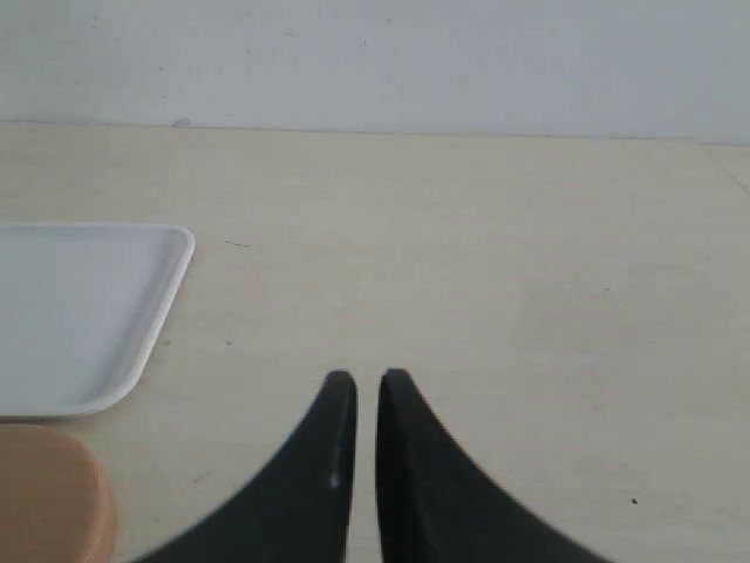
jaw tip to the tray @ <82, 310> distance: 34.8 centimeters
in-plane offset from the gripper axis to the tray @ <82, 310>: left 19.8 centimeters and down 10.4 centimeters
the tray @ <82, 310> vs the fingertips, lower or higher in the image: higher
